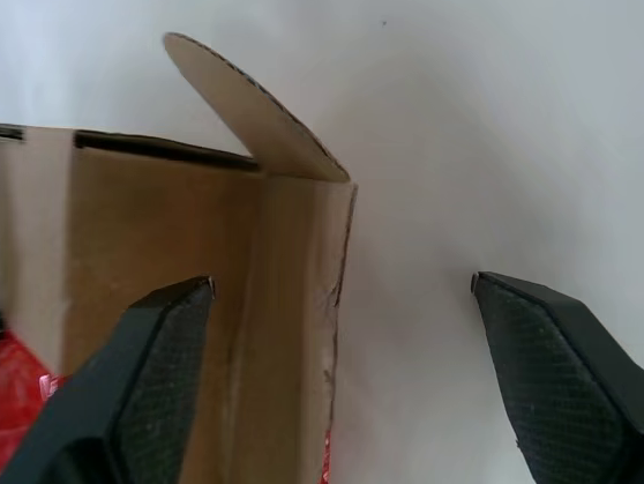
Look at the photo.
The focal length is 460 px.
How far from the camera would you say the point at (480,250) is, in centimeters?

10.2

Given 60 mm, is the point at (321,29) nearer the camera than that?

No.

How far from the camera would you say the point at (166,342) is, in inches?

2.8

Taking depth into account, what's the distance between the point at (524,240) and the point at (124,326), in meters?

0.081

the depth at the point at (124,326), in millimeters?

71

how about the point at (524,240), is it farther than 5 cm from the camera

Yes.

